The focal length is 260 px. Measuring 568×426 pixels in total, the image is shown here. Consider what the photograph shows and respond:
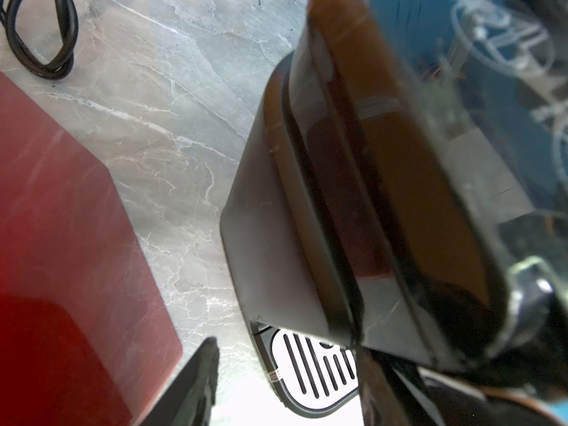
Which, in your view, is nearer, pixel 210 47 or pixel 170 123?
pixel 170 123

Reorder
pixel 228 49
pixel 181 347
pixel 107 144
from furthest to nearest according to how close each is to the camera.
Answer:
pixel 228 49, pixel 107 144, pixel 181 347

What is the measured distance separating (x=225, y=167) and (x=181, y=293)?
0.406ft

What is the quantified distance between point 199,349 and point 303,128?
75 mm

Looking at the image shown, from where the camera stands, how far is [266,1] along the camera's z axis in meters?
0.36

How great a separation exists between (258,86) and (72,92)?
0.19 meters

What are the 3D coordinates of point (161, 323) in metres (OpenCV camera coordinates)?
(-0.103, 0.087, 0.229)

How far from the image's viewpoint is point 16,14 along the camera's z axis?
9.57 inches

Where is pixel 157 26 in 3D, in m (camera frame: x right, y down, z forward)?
(-0.148, -0.205, 0.302)

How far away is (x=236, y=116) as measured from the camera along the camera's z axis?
0.986 feet

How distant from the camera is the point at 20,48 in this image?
0.24 m

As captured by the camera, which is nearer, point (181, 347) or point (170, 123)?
point (181, 347)

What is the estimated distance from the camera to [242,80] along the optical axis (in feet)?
1.03

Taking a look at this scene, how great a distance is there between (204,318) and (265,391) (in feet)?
0.27

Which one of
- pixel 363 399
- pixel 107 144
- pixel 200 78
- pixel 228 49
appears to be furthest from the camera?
pixel 228 49

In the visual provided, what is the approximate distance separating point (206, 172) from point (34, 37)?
21.0cm

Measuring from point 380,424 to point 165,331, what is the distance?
201mm

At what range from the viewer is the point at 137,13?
0.982 ft

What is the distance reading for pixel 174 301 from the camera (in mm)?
239

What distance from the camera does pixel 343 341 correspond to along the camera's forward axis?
94 millimetres

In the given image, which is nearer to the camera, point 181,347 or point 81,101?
point 181,347

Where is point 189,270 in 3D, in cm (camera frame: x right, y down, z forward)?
(-8.8, 4.9, 24.8)

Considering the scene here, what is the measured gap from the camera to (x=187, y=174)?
0.884 ft
